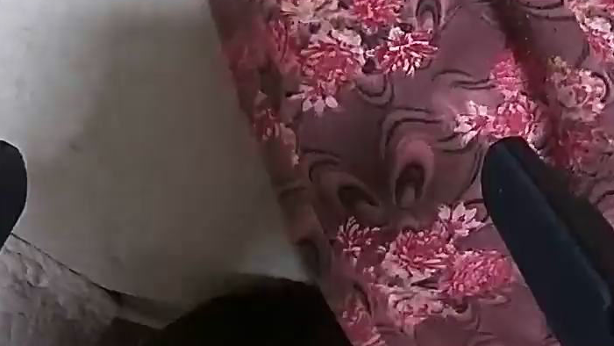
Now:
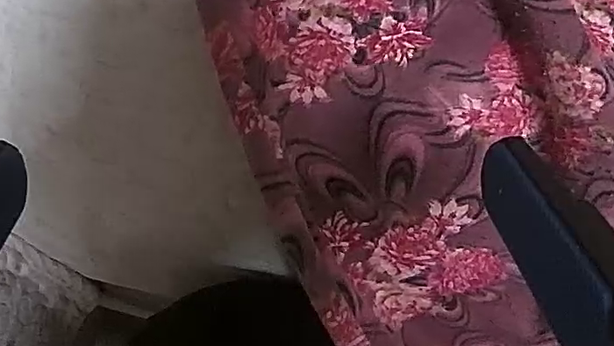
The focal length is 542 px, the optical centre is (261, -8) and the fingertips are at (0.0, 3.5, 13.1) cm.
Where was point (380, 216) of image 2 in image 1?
[391, 221]
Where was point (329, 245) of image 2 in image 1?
[343, 250]
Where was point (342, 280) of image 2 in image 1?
[357, 282]
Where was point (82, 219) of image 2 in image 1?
[98, 230]
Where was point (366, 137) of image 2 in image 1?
[376, 144]
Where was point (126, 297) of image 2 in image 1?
[144, 308]
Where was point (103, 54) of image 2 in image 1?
[122, 68]
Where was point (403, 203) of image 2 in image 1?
[413, 208]
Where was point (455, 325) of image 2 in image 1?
[466, 328]
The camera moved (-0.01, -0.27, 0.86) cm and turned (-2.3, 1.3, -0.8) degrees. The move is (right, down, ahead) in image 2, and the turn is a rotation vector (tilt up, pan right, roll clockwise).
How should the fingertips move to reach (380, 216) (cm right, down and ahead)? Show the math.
Same point in image 1: (391, 221)
Lens distortion: too large to triangulate
Estimated depth ~ 16.6 cm
Right of the camera ~ 3.9 cm
Down from the camera ~ 7.4 cm
Offset = (right, down, depth) - fingertips = (3.9, 7.4, 16.6) - (0.0, 3.5, 13.1) = (3.9, 3.9, 3.5) cm
Between the fingers? no
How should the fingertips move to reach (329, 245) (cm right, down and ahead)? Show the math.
Same point in image 1: (343, 250)
Lens distortion: too large to triangulate
Estimated depth ~ 16.5 cm
Right of the camera ~ 2.2 cm
Down from the camera ~ 8.4 cm
Offset = (right, down, depth) - fingertips = (2.2, 8.4, 16.5) - (0.0, 3.5, 13.1) = (2.2, 4.9, 3.4) cm
Between the fingers? no
